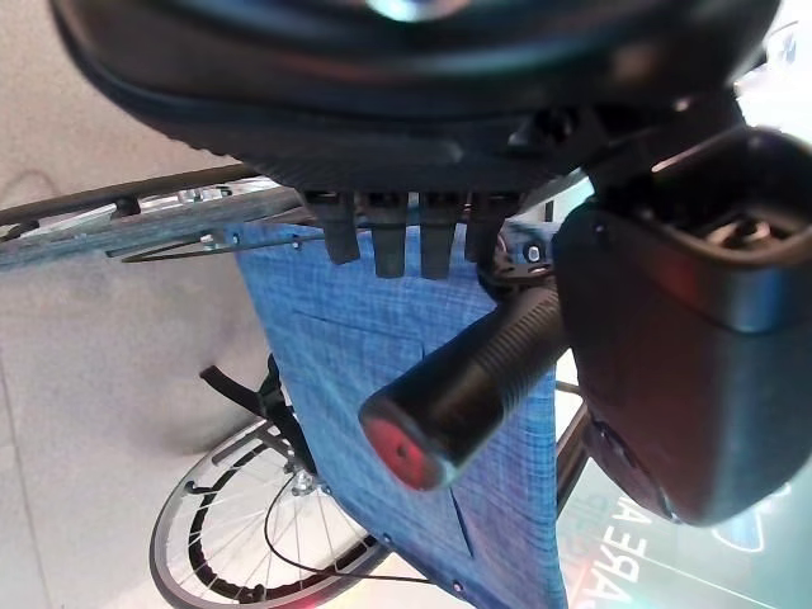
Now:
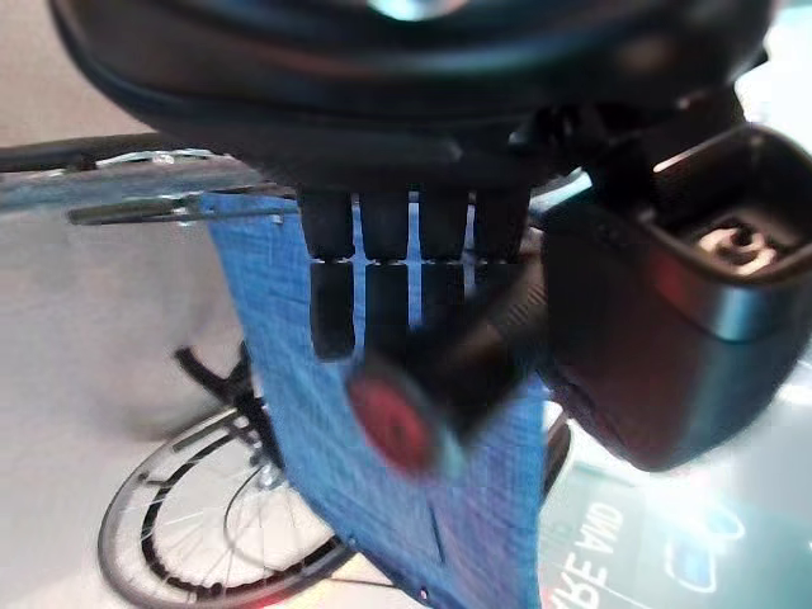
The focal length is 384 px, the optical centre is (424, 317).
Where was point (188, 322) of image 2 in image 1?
[219, 341]
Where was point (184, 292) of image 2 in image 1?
[211, 311]
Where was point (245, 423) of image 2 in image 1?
[278, 431]
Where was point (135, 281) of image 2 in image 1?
[165, 306]
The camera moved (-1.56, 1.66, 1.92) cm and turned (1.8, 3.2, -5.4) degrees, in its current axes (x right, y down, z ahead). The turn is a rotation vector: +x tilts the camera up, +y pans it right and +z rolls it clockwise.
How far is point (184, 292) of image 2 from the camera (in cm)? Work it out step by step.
In image 1: (211, 311)
Lens distortion: small
Without the rotation = (211, 311) rotated by (-1.8, -3.2, 5.4) degrees = (183, 301)
Disparity in y = 301 - 292 = 9 px, too small to triangulate
Estimated depth ≈ 71.9 cm
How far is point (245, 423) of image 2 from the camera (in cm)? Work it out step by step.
In image 1: (278, 431)
Lens distortion: small
Without the rotation = (278, 431) rotated by (-1.8, -3.2, 5.4) degrees = (240, 431)
Disparity in y = 431 - 423 = 8 px, too small to triangulate
Estimated depth ≈ 80.2 cm
